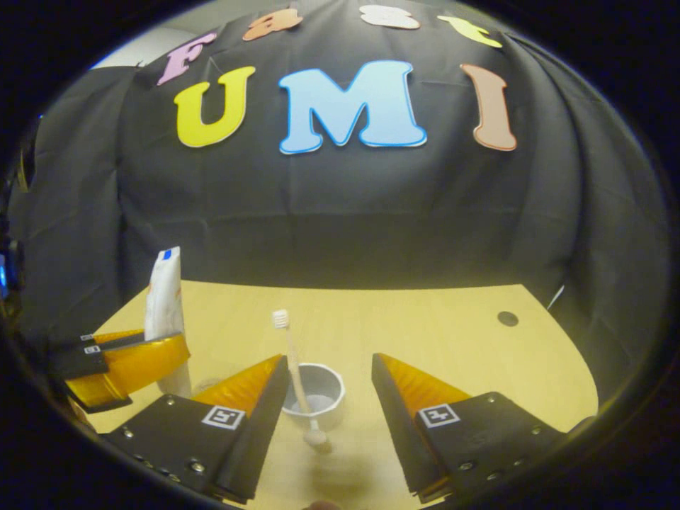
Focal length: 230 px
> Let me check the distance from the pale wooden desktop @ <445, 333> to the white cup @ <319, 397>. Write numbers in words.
Two hundred sixty-one millimetres.
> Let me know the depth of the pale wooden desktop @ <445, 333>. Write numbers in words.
Three hundred sixty-eight millimetres.
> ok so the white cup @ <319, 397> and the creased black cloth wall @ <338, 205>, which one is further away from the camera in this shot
The creased black cloth wall.
